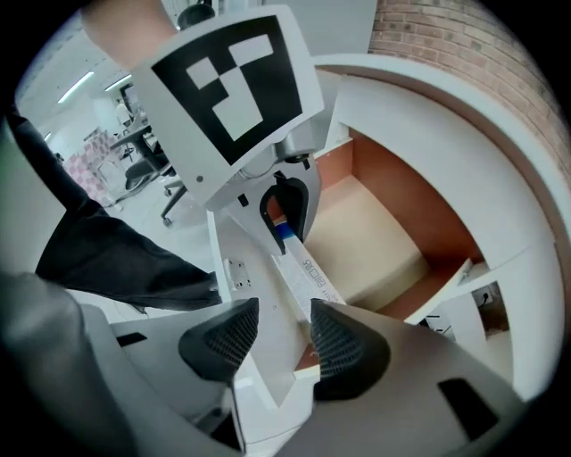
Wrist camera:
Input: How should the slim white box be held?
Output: Gently, without crushing it.
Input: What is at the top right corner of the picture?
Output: It is a brick wall.
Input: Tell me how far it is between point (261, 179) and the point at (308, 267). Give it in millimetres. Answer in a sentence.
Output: The distance separating point (261, 179) and the point at (308, 267) is roughly 102 mm.
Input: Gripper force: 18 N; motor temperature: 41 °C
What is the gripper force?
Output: 18 N
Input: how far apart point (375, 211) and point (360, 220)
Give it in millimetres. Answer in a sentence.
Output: Point (375, 211) and point (360, 220) sit about 43 mm from each other.
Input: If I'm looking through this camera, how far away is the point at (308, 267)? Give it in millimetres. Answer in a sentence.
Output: From the viewpoint of this photo, the point at (308, 267) is 144 mm away.
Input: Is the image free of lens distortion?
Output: No, it has strong fisheye distortion with dark corners.
